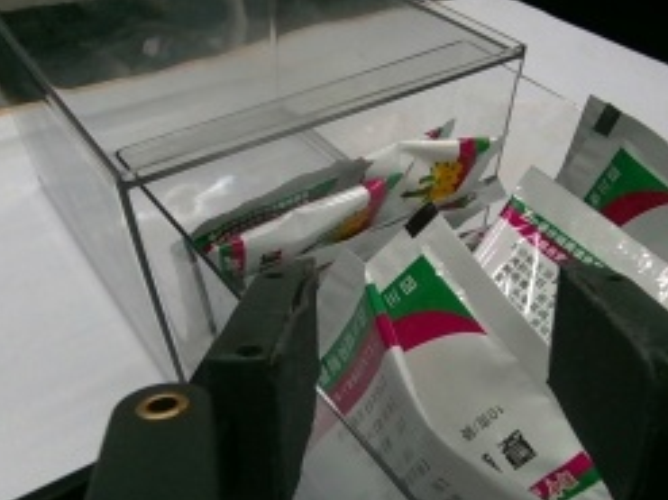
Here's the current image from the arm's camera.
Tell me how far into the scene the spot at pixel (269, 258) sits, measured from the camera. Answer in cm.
Approx. 18.0 cm
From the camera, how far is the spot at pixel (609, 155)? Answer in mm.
Approx. 170 mm
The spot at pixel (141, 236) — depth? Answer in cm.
Approx. 16.4 cm
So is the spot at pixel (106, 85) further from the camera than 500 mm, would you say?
No
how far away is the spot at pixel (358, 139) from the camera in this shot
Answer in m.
Approx. 0.196 m
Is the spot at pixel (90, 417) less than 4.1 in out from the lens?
No
